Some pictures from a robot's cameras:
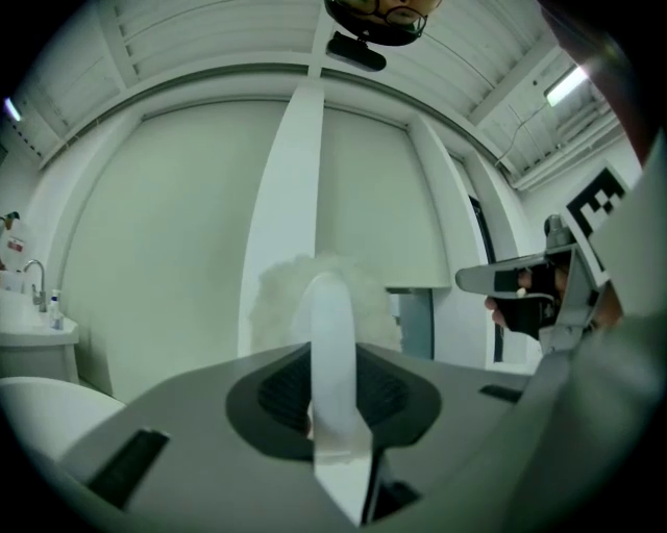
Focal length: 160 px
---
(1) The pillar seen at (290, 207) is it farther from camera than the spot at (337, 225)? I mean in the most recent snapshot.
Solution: No.
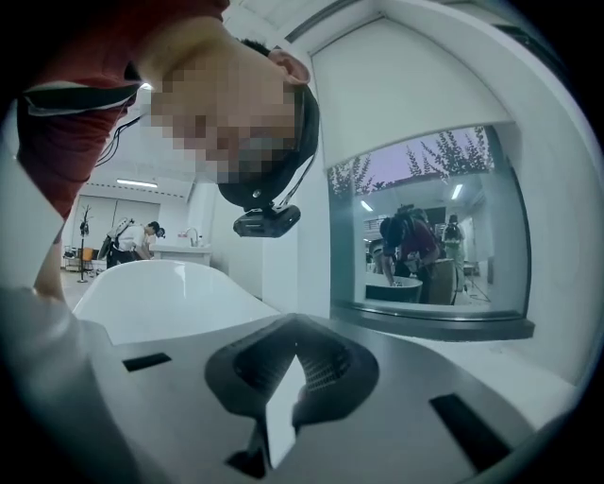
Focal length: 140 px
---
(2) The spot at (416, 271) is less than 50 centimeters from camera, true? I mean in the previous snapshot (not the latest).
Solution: No.
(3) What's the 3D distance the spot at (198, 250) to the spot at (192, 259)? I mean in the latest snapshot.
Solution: Taking depth into account, the spot at (198, 250) and the spot at (192, 259) are 9.7 centimeters apart.
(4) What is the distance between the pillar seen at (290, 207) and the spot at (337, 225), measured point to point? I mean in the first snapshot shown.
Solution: A straight line from the pillar seen at (290, 207) to the spot at (337, 225) would be 25.6 centimeters long.
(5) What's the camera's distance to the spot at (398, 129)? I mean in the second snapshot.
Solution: Seen from the camera, the spot at (398, 129) lies at a depth of 36.3 centimeters.
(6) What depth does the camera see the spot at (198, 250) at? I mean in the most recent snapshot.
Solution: The depth of the spot at (198, 250) is 96.3 centimeters.
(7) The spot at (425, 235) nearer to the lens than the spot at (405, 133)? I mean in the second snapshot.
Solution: No.
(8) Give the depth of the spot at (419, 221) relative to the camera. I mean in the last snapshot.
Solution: The spot at (419, 221) lies at roughly 54.0 centimeters from the camera.
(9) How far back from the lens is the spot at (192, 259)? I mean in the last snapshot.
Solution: In camera coordinates, the spot at (192, 259) has a depth of 95.4 centimeters.
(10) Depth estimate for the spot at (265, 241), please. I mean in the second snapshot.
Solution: The z-distance from the camera to the spot at (265, 241) is 57.5 centimeters.
